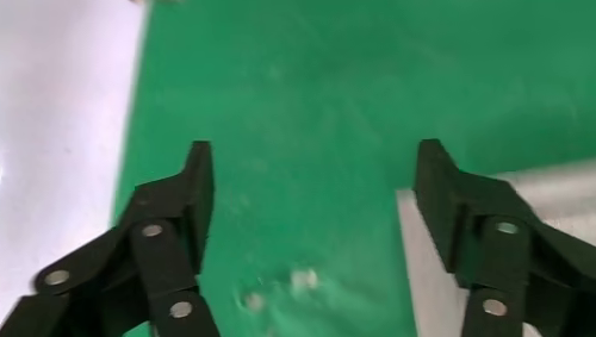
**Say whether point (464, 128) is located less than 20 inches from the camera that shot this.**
Yes.

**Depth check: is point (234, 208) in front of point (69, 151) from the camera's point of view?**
Yes.

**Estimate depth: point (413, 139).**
10.0 inches.

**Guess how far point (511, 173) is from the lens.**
9.3 inches.

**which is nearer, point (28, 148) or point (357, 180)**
Point (357, 180).

